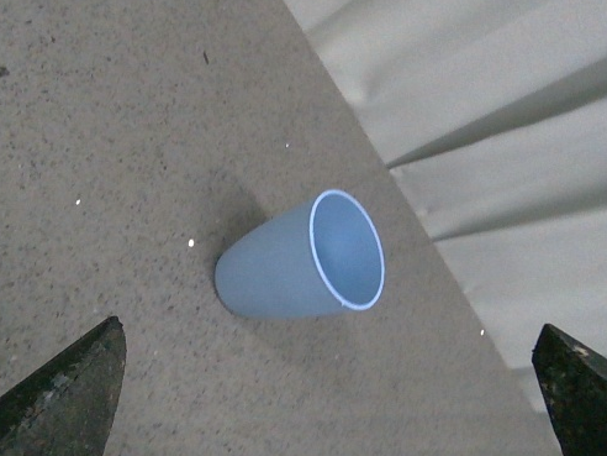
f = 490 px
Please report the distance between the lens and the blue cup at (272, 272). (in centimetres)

About 31.0cm.

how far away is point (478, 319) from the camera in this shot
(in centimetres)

The camera is 73.6cm from point (478, 319).

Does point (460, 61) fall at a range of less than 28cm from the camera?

no

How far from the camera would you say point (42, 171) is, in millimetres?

Estimated at 281mm.

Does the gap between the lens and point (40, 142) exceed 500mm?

no

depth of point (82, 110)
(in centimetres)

Estimated at 31.4cm.

